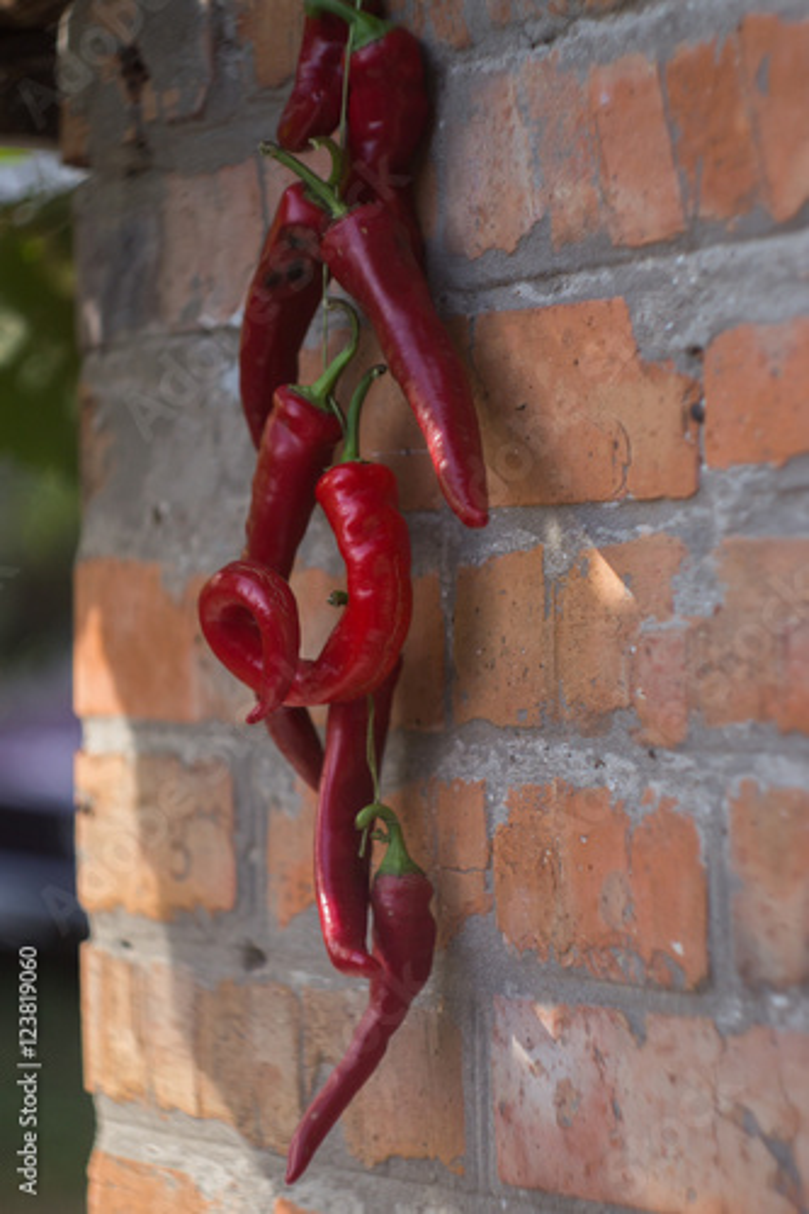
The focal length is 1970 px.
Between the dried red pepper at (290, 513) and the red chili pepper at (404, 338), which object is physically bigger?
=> The dried red pepper
